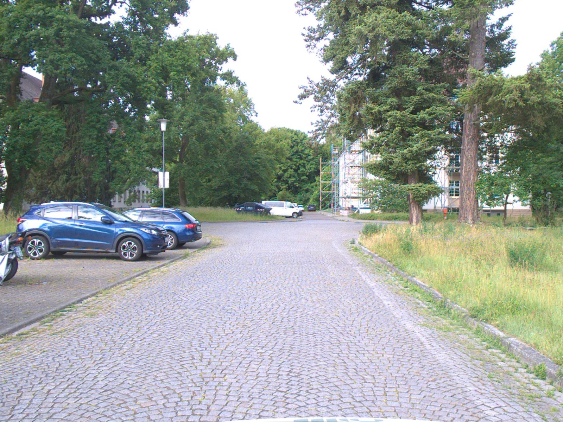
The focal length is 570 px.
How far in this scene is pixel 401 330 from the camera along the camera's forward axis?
7156mm

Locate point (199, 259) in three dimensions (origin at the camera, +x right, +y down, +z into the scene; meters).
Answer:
(-2.50, 1.40, 17.53)

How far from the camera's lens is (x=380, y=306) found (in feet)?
29.8

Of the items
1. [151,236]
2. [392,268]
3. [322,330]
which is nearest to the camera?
[322,330]

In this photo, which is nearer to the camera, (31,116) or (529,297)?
(529,297)

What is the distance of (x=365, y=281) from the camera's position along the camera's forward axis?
1200 centimetres

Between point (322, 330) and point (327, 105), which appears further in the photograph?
point (327, 105)

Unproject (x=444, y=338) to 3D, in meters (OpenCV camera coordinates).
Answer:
(1.96, 1.47, 6.77)

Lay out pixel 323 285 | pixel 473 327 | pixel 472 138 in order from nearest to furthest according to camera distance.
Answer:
pixel 473 327 → pixel 323 285 → pixel 472 138

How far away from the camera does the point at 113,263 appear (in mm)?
15848

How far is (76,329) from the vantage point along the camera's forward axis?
297 inches

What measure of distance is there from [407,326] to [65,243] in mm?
11863

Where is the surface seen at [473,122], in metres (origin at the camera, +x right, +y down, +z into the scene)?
(9.27, -4.07, 27.06)

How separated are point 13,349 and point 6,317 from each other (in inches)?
77.4

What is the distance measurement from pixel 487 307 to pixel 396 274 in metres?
5.60

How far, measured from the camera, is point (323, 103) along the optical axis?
1326 inches

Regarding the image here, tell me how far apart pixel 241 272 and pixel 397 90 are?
18.1 m

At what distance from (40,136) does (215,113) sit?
34801 mm

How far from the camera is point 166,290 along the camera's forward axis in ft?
34.9

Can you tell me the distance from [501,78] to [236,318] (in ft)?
58.3

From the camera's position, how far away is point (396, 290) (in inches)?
436

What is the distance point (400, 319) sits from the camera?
8.11 meters
